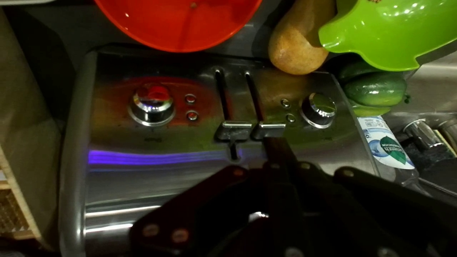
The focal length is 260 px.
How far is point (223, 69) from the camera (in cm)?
27.0
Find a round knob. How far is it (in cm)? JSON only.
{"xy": [318, 111], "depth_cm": 25.5}
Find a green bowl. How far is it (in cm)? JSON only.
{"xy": [391, 30], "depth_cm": 26.5}
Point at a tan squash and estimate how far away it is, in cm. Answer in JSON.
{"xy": [297, 53], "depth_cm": 25.6}
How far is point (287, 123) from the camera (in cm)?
25.3
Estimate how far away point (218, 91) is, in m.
0.25
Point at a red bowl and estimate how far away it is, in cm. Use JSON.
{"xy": [178, 26], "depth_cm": 24.3}
